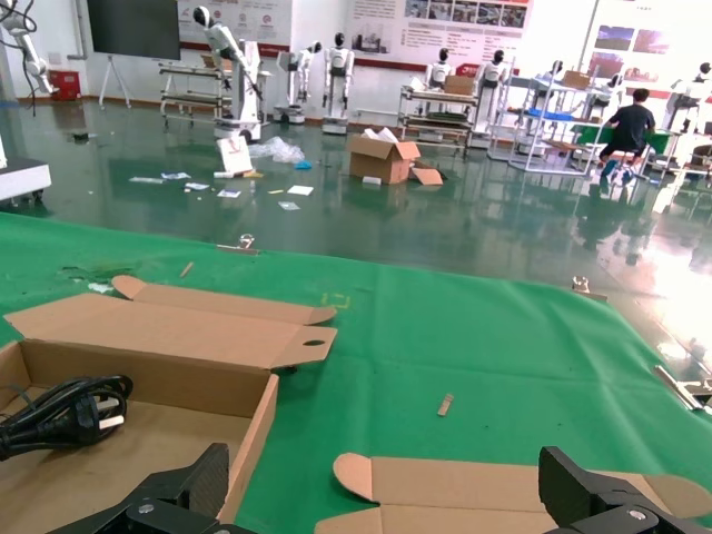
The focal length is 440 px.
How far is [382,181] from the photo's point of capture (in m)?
4.092

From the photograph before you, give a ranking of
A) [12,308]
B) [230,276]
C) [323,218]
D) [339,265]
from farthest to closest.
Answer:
[323,218] → [339,265] → [230,276] → [12,308]

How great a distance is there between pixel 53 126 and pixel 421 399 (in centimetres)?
581.0

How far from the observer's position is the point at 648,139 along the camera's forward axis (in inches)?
185.66

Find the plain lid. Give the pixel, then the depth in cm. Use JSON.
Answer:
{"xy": [501, 495], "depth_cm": 34.7}

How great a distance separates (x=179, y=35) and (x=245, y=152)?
3152mm

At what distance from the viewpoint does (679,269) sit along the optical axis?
9.642ft

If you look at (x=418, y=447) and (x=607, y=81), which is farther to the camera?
(x=607, y=81)

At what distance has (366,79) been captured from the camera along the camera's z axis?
225.35 inches

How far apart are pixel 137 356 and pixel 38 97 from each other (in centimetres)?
711.6

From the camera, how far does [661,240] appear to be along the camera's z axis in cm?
341.7

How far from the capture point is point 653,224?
3.764 meters

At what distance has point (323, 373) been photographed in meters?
0.477

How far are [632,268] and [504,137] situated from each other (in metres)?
3.001

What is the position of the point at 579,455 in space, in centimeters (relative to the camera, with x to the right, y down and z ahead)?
(20.3, 17.1, 39.8)

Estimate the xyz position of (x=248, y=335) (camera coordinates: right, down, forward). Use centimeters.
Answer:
(-11.9, 7.1, 47.3)

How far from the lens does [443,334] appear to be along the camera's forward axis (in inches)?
22.43

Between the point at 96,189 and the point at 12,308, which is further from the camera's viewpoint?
the point at 96,189
